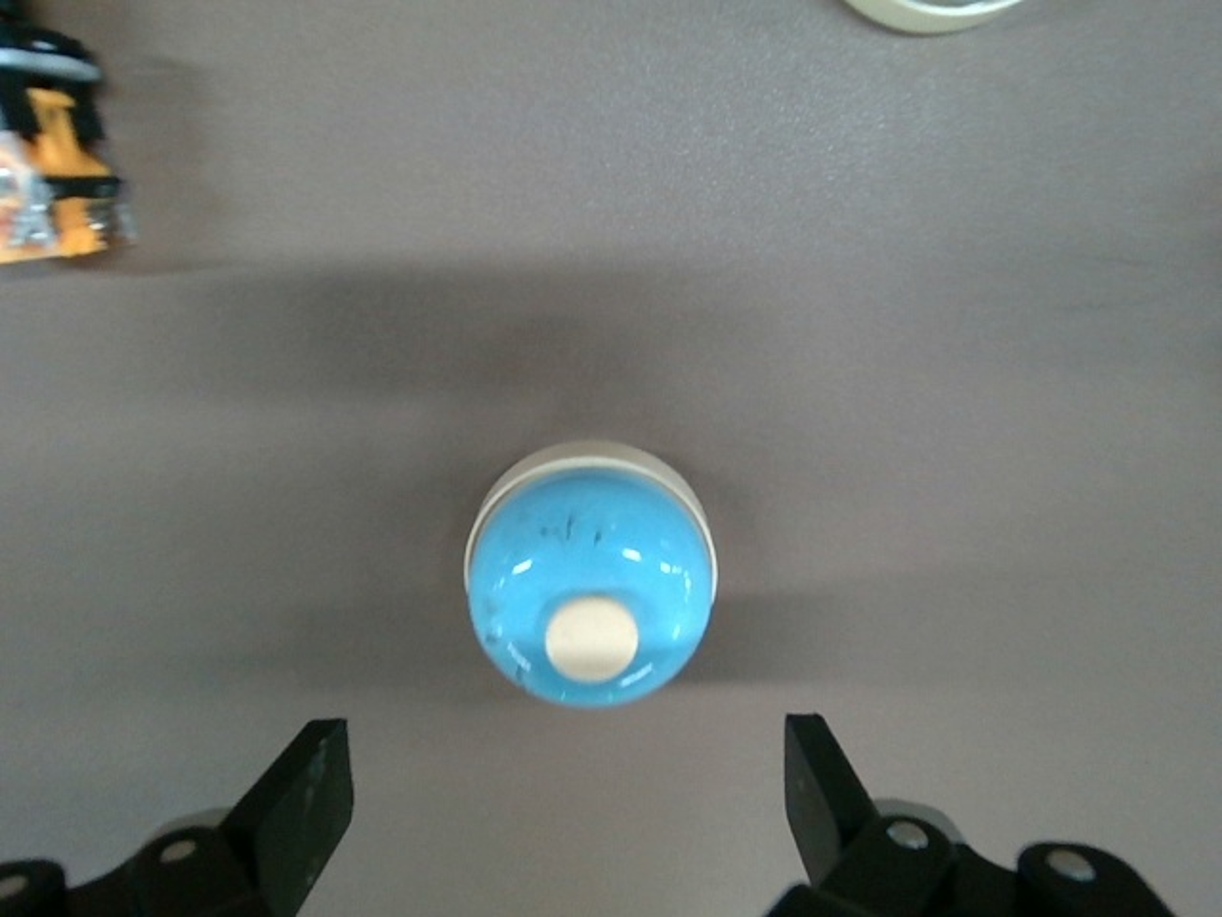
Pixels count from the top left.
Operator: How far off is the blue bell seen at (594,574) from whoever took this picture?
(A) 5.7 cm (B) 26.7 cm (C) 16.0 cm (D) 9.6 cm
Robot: C
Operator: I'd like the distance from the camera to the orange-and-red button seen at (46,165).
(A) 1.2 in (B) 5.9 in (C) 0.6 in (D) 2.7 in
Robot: B
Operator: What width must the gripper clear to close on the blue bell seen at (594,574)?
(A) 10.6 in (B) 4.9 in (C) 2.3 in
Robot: C
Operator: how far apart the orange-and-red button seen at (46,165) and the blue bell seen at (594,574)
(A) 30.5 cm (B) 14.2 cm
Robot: B
